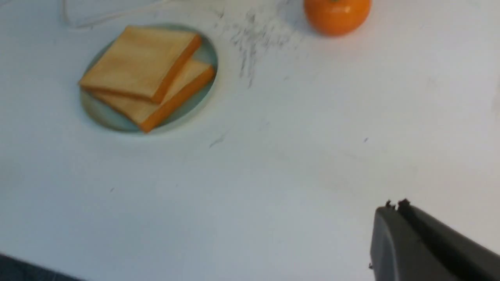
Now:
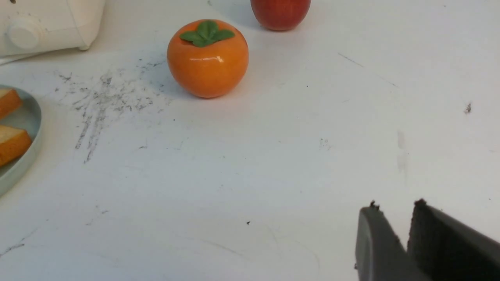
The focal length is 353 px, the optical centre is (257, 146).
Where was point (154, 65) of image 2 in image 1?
[287, 3]
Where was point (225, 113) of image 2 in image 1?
[348, 51]
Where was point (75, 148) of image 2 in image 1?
[240, 76]
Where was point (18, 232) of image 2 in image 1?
[216, 135]
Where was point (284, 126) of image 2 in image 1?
[397, 65]
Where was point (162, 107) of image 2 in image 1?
[297, 44]
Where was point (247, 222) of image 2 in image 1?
[363, 142]
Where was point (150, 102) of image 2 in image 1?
[288, 39]
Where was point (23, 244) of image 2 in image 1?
[221, 143]
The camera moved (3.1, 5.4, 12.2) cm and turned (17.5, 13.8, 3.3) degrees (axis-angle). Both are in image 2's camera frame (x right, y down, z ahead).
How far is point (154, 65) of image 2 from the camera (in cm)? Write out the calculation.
Same point in image 1: (287, 3)
Lens distortion: small
Without the rotation = (287, 3) rotated by (-17.5, -13.8, -3.3) degrees = (197, 118)
Disparity in y = 118 - 65 = 53 px
Pixels from centre = 118 - 146 = -28 px
Depth = (focal length · move down - pixels from centre · move ahead) / disparity = (353 · 5.4 - (-28) · 12.2) / 53 = (1906.2 - (-341.6)) / 53 = 2247.8 / 53 = 42.4 cm
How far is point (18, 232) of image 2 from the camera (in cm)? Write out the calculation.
Same point in image 1: (216, 135)
Lens distortion: small
Without the rotation = (216, 135) rotated by (-17.5, -13.8, -3.3) degrees = (124, 254)
Disparity in x = 124 - 18 = 106 px
Pixels from centre = 124 - 257 = -133 px
Depth = (focal length · move right - pixels from centre · move ahead) / disparity = (353 · 3.1 - (-133) · 12.2) / 106 = (1094.3 - (-1622.6)) / 106 = 2716.9 / 106 = 25.6 cm
